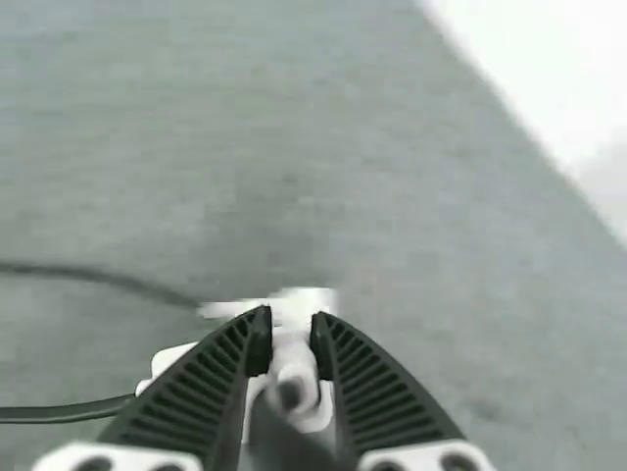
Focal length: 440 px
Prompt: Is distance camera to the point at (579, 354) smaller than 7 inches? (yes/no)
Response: No.

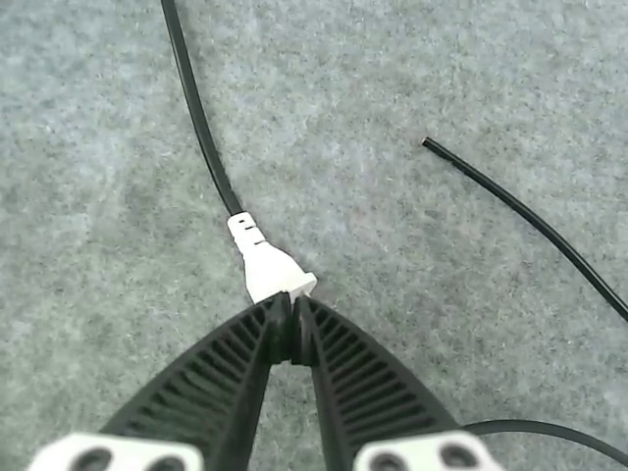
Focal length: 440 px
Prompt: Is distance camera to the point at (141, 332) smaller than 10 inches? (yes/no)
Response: Yes.

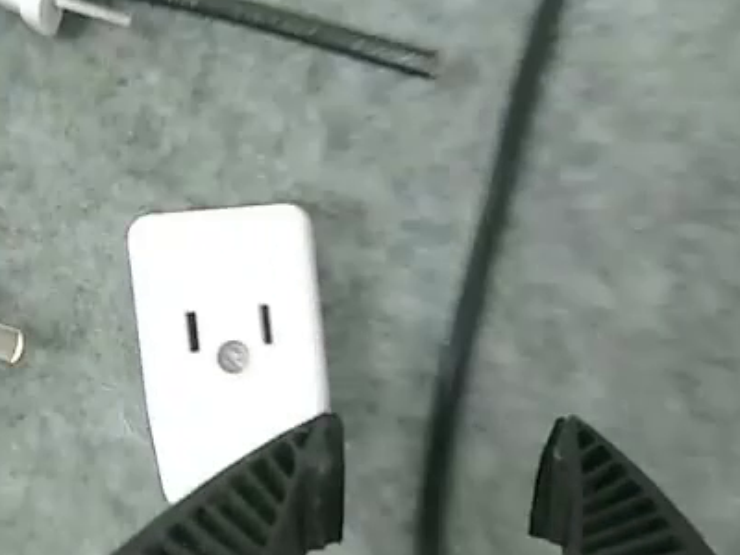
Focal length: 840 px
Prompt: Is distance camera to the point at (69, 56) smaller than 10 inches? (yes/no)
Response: Yes.

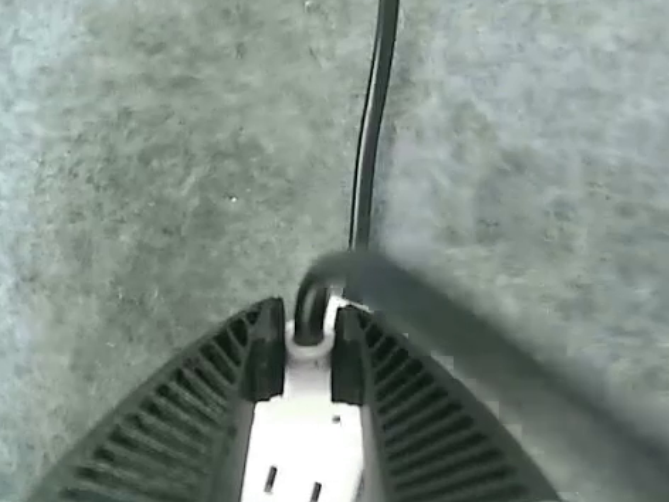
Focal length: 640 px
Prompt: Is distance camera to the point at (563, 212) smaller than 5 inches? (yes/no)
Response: No.

